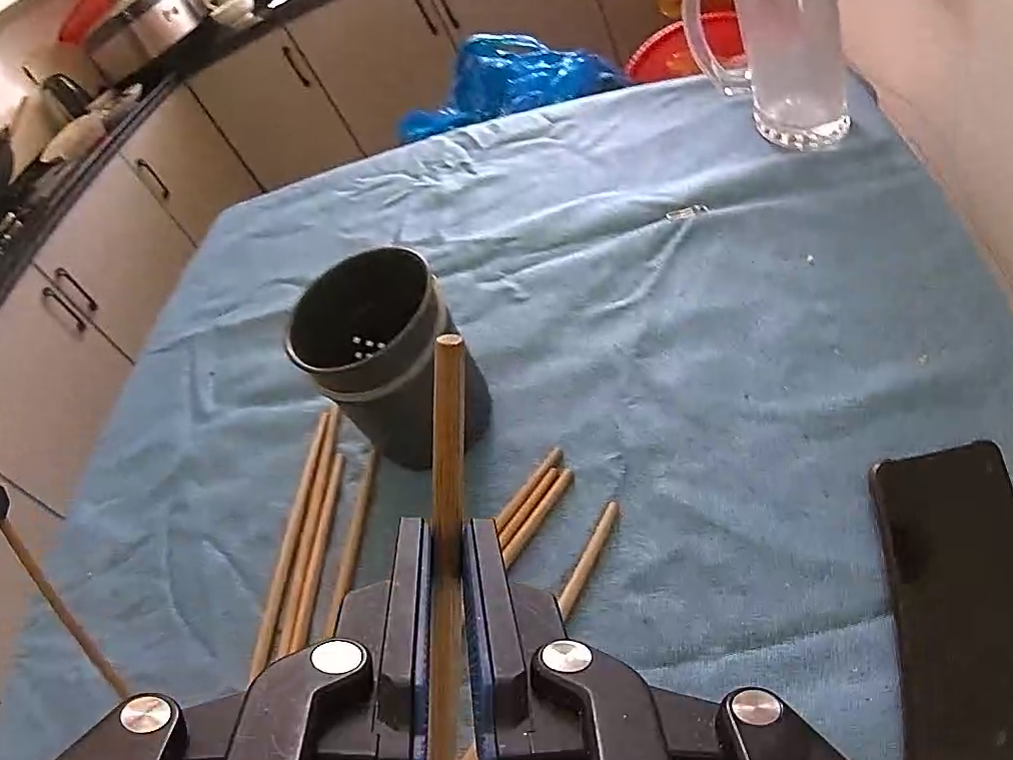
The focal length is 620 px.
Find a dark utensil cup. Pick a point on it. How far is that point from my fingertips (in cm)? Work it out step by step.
Where the fingertips would meet: at (441, 545), depth ≈ 12.9 cm
Dark utensil cup: at (366, 322), depth ≈ 33.6 cm
Ahead = object depth - fingertip depth = 33.6 - 12.9 = 20.7 cm
Right of the fingertips ≈ -3.9 cm
Down from the fingertips ≈ -6.5 cm
Straight-line distance = √(ahead² + right² + down²) = √(20.7² + (-3.9)² + (-6.5)²) = 22.0 cm
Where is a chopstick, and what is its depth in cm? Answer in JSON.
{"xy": [584, 571], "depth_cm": 26.8}
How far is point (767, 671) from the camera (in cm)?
20.6
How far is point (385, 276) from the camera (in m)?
0.322
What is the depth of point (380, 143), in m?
1.596
